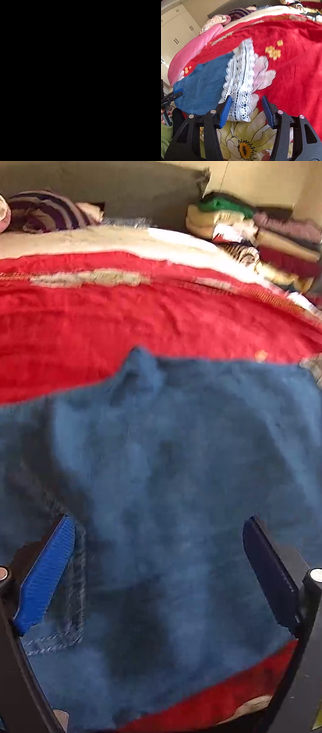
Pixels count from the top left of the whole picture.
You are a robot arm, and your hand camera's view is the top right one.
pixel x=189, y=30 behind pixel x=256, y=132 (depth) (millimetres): 1683
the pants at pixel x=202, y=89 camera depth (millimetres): 210
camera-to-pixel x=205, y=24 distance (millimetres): 963
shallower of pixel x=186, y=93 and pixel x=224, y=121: pixel x=224, y=121
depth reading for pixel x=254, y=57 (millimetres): 178
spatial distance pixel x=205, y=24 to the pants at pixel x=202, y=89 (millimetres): 1358
